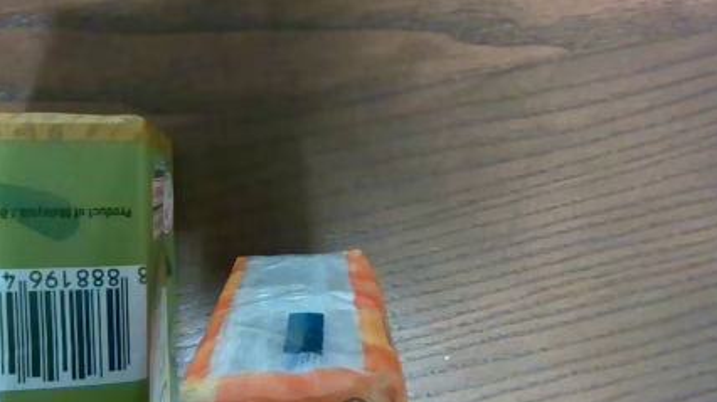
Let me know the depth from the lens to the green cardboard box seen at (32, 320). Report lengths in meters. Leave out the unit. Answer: 0.08
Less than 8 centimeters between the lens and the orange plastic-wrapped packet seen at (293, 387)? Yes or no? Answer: Yes.
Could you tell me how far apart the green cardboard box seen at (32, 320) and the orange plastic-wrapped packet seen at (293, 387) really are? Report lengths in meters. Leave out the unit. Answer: 0.04
